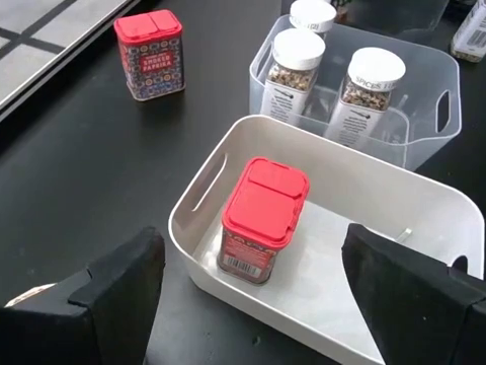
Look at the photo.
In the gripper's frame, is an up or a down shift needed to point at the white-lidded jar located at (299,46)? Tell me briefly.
Move the gripper up.
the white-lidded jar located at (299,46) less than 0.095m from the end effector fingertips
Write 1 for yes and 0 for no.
0
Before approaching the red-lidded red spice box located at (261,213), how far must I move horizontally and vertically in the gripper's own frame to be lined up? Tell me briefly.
Move the gripper 0.015m right and 0.036m down.
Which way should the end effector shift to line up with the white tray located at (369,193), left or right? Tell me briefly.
Right, judging by the image.
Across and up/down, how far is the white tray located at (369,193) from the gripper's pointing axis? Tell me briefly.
Move the gripper 0.114m right and 0.046m down.
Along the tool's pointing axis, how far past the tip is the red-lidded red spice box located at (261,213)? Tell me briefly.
0.102m from the fingertips.
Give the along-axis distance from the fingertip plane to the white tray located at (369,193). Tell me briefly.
That'd be 0.164m.
